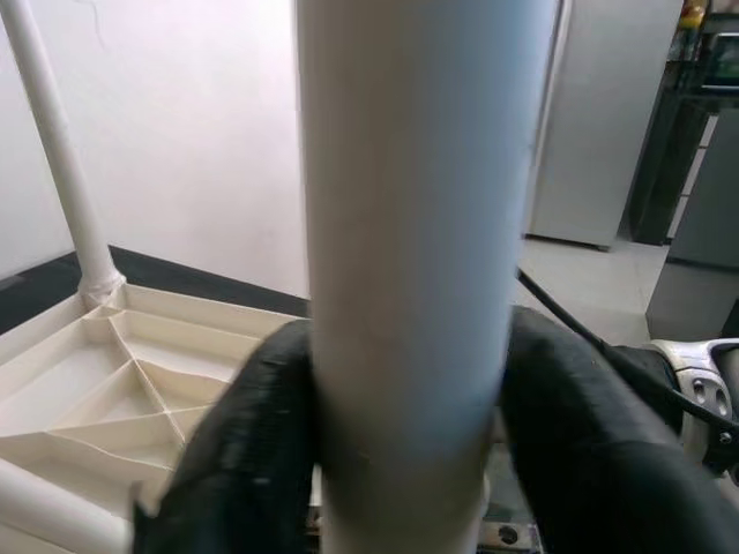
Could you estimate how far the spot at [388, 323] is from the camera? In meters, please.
0.062 m
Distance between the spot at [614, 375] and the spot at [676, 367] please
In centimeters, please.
22.9 cm
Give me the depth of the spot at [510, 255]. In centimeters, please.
6.4 cm
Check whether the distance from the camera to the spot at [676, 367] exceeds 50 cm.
no
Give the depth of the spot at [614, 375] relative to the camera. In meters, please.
0.067 m
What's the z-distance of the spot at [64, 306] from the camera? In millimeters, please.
562 mm
